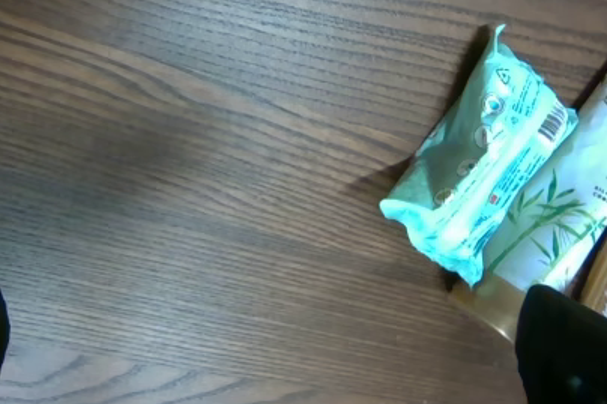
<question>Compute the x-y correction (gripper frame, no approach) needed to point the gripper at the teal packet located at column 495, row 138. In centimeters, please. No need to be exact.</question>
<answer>right by 13 cm; down by 4 cm</answer>
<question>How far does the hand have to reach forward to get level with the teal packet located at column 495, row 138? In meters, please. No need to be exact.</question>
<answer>about 0.16 m</answer>
